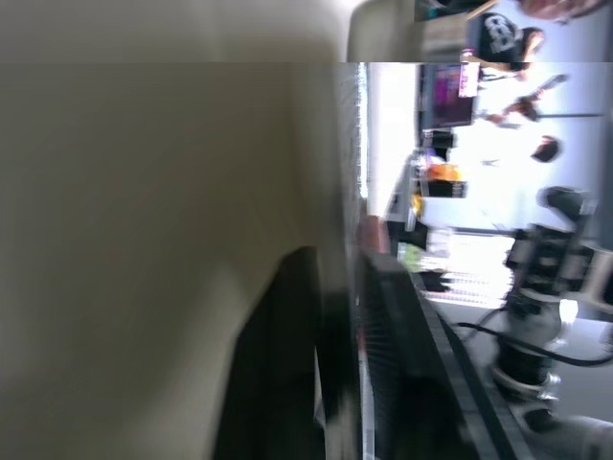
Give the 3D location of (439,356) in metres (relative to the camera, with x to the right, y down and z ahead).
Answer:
(0.022, 0.021, 0.063)

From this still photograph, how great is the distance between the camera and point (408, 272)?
0.077 metres

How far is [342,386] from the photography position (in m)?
0.080

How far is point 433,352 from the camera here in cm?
6.4

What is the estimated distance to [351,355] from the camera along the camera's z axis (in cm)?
8.0

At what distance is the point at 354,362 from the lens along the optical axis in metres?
0.080

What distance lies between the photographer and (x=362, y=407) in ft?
0.260

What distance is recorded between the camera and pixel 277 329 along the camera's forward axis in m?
0.067

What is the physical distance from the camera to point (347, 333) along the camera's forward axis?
0.080 m

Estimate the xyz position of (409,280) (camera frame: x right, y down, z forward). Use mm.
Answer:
(20, 10, 75)

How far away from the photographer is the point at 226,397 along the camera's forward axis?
0.062 m
